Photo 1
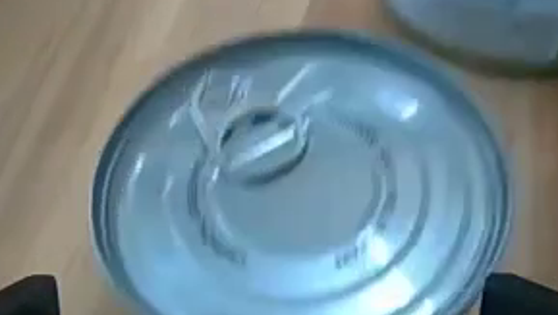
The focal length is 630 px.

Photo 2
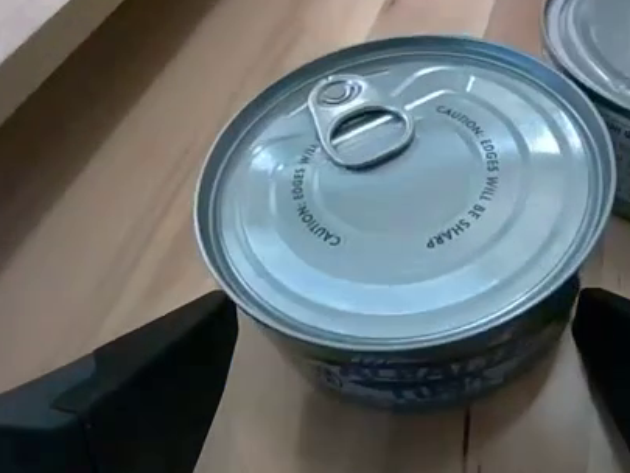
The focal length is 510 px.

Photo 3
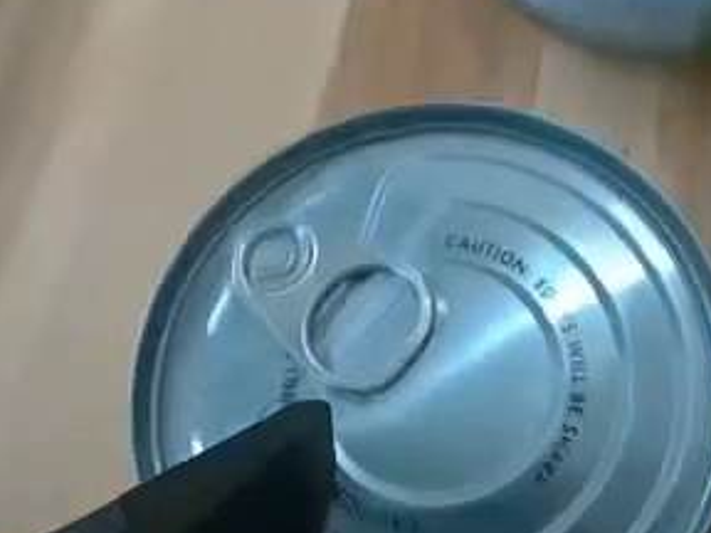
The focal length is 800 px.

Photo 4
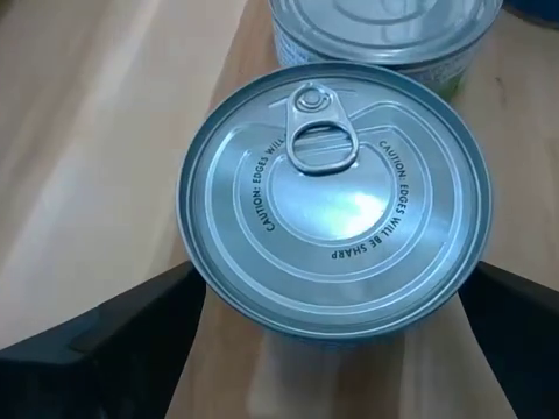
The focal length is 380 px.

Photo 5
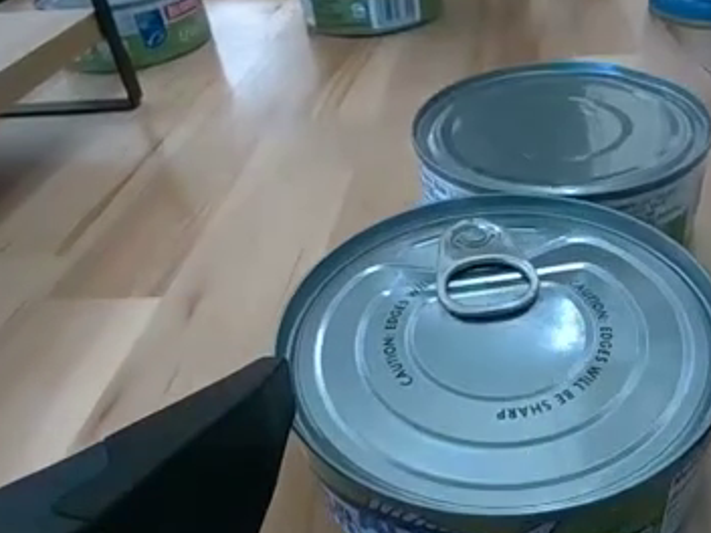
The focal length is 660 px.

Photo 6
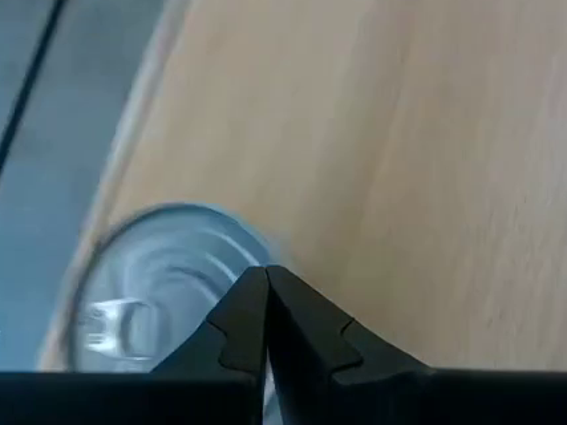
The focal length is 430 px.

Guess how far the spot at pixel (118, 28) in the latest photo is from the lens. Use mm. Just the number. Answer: 1427
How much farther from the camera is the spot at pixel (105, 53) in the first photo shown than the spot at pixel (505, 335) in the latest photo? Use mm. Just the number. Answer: 66
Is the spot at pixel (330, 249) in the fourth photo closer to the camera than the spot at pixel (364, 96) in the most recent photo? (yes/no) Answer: yes
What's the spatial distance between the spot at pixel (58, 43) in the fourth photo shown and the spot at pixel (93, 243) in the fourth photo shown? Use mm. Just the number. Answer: 112
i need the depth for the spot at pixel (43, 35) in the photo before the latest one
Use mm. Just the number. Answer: 273
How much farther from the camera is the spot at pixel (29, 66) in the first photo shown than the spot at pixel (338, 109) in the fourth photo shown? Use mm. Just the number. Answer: 102
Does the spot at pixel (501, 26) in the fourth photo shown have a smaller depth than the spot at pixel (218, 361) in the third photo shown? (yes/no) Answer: no
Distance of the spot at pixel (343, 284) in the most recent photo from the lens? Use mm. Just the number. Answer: 154
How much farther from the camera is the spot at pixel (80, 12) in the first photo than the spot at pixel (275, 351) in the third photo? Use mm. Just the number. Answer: 99
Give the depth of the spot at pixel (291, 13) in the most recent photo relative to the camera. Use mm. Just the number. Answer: 181
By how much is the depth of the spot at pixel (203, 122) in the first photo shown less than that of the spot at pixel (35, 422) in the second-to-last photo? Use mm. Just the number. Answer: 25
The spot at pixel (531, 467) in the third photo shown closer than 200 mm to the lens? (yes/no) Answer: yes
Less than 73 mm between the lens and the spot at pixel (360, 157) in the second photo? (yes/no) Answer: no
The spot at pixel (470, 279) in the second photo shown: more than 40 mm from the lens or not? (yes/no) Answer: yes
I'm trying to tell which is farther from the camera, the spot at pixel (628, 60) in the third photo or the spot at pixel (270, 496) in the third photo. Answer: spot at pixel (628, 60) in the third photo
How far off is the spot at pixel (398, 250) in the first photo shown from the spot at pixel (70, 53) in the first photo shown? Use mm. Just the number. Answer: 137
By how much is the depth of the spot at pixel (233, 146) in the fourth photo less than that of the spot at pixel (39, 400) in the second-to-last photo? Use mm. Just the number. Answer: 68
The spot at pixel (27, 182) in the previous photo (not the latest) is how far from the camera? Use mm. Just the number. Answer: 265
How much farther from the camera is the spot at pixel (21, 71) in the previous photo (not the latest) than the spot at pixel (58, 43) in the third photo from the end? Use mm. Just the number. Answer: 65
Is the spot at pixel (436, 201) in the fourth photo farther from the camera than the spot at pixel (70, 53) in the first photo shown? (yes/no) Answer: no
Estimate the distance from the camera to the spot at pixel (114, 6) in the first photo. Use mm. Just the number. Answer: 219
